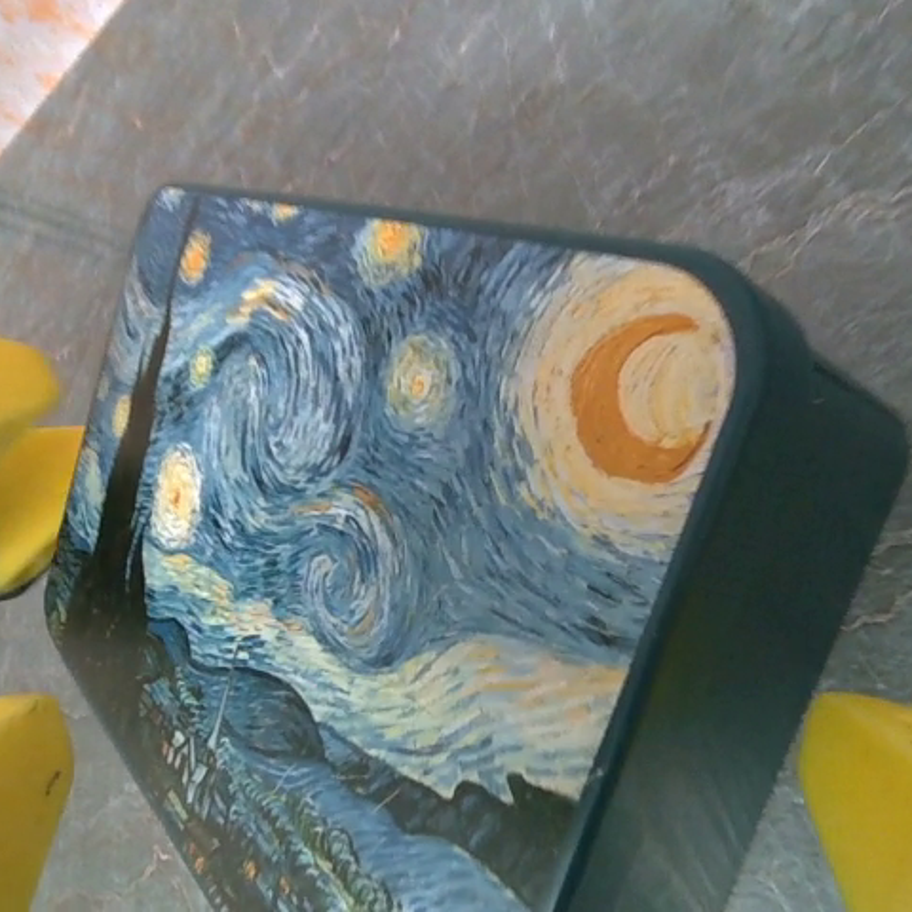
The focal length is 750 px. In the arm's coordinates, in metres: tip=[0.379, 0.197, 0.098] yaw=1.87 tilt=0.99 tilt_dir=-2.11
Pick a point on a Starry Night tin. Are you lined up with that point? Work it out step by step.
Starry Night tin: pixel (468, 536)
Where the gripper would land if lowered vertically: (466, 724)
Gap right in the image: about 0.001 m
Gap up in the image: about 0.025 m
Image right, in the arm's axes = (cos(yaw), sin(yaw)) = (cos(1.87), sin(1.87)) = (-0.295, 0.956)
Image up, in the arm's axes = (-sin(yaw), cos(yaw)) = (-0.956, -0.295)
Move = gap right * image right + gap up * image up = 0.001 * (-0.295, 0.956) + 0.025 * (-0.956, -0.295) = (-0.024, -0.006) m
Goal = tip + move = (0.379, 0.197) + (-0.024, -0.006) = (0.355, 0.191) m
Length of the move = sqrt((-0.024)^2 + (-0.006)^2) = 0.025 m
Lined up (within 0.02 m)? 0.025 >= 0.02, so no
